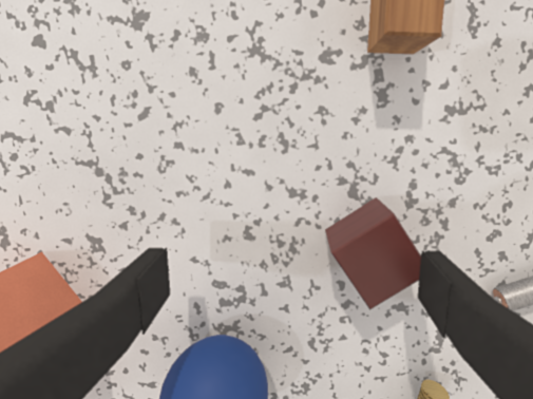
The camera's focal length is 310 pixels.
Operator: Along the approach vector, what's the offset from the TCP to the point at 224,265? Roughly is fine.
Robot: 3cm or so.
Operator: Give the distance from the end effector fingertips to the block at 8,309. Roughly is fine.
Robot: It measures 11cm.
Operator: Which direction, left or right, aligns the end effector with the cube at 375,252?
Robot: It's right for the cube at 375,252.
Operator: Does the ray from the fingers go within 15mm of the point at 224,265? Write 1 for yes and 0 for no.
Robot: 0
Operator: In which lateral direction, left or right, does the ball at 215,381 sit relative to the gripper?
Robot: The ball at 215,381? left.
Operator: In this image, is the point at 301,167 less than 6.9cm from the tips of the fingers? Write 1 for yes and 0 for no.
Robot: 1
